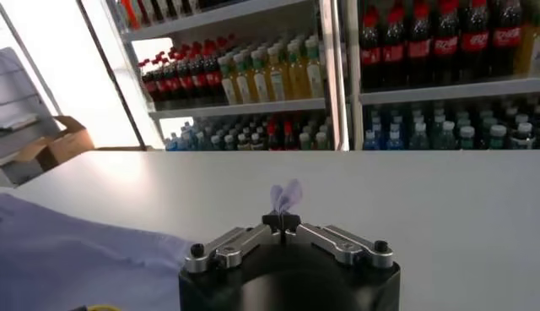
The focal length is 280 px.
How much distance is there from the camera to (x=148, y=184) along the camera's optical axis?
0.55m

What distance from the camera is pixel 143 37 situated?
1.20 meters

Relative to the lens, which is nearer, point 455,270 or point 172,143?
point 455,270

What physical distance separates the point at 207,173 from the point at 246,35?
38.31 inches

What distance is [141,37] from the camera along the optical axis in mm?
1199

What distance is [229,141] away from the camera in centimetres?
125.7

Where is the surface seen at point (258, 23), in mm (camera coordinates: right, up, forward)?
(-66, 612, 1261)

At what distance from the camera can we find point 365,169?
440mm

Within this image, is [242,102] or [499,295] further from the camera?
[242,102]

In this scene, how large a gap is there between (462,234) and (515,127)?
2.603 feet

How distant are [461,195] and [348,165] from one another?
163 millimetres

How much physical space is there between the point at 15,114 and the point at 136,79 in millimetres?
1399

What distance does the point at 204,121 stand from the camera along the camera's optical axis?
1.43 m

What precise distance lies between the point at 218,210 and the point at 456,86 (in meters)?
0.79

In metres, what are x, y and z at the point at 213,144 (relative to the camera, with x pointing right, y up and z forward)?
(-0.271, 0.068, 1.282)

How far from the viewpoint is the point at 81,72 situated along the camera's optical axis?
2300 mm

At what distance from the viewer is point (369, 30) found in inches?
33.71

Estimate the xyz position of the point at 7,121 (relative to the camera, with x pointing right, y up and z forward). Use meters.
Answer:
(-2.387, 0.338, 2.497)

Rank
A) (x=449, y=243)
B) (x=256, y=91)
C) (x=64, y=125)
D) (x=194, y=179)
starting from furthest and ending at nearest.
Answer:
(x=64, y=125) → (x=256, y=91) → (x=194, y=179) → (x=449, y=243)

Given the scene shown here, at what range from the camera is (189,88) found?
1207 millimetres

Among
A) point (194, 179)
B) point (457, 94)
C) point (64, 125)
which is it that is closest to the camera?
point (194, 179)

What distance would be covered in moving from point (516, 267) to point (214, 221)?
0.35m

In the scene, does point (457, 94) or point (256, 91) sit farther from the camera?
point (256, 91)
